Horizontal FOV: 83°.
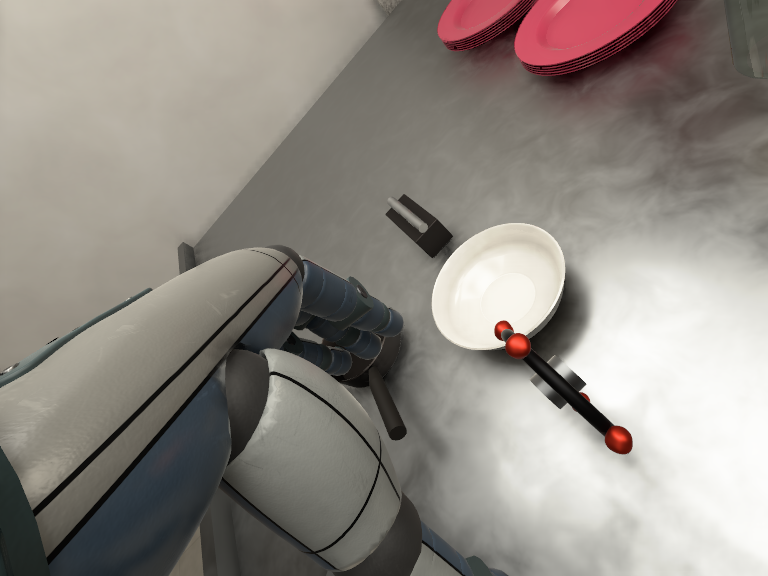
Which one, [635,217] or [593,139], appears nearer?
[635,217]

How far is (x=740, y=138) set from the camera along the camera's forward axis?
1.587 ft

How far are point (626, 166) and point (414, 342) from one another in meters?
0.369

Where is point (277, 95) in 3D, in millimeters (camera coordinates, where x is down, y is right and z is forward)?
(-628, -347, 1409)

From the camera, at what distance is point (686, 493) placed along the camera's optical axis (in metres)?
0.368

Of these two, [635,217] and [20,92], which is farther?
[20,92]

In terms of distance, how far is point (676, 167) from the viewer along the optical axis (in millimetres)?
515

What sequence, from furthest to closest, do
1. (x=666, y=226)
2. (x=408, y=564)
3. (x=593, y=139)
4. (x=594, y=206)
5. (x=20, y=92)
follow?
1. (x=20, y=92)
2. (x=593, y=139)
3. (x=594, y=206)
4. (x=666, y=226)
5. (x=408, y=564)

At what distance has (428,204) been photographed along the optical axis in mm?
784

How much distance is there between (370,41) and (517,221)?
104.1cm

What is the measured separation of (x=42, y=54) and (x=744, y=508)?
5.328 feet

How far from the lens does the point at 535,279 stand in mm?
554

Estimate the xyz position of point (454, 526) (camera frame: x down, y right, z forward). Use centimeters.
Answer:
(26.4, 7.8, 47.8)

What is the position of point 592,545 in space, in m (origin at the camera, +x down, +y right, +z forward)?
(0.234, 0.189, 0.392)

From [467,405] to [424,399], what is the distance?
0.221 ft

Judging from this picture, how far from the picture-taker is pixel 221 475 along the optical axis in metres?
0.070

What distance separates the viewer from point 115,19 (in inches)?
45.51

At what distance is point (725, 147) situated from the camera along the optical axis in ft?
1.606

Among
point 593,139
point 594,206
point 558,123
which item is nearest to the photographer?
point 594,206

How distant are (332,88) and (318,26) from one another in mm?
186

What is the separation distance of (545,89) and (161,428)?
2.686 feet

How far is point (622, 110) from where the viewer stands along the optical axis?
23.91 inches

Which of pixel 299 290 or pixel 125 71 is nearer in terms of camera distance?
pixel 299 290
